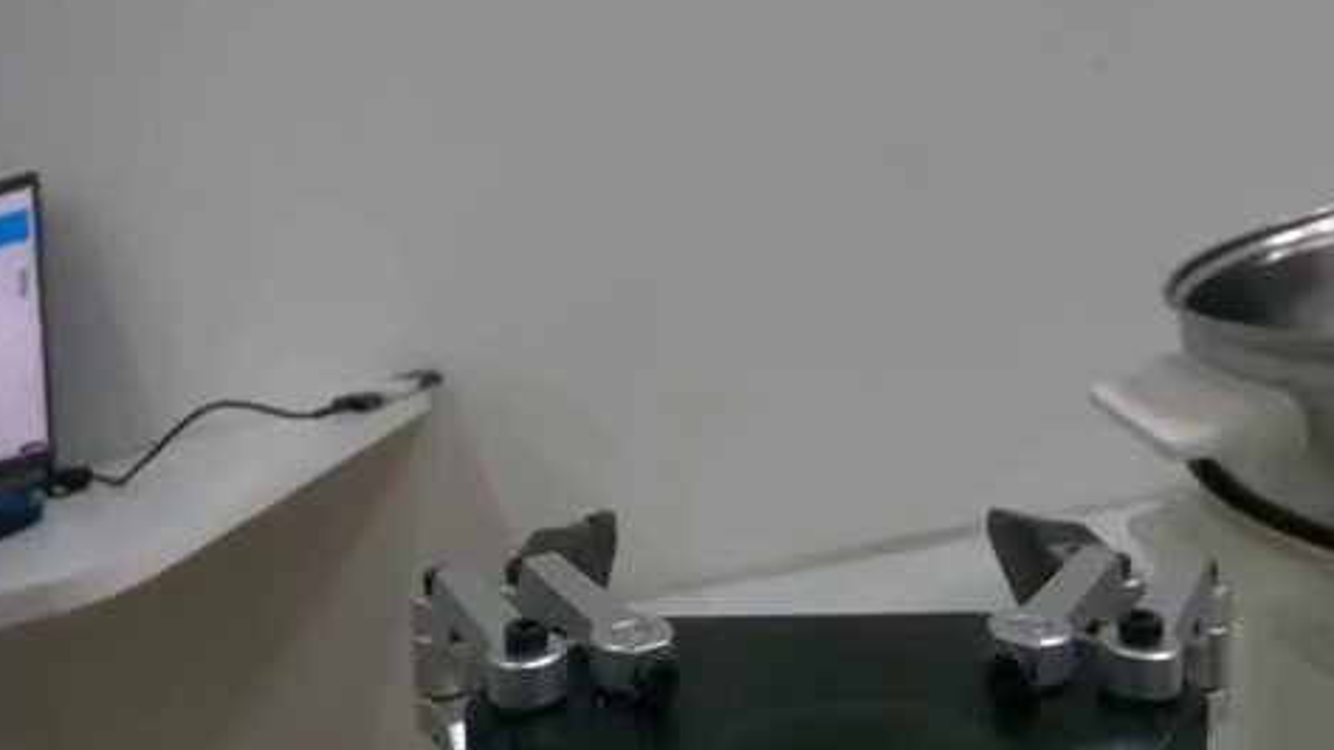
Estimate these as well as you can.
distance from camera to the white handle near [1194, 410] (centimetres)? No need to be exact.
32

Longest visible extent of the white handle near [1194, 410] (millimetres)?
76

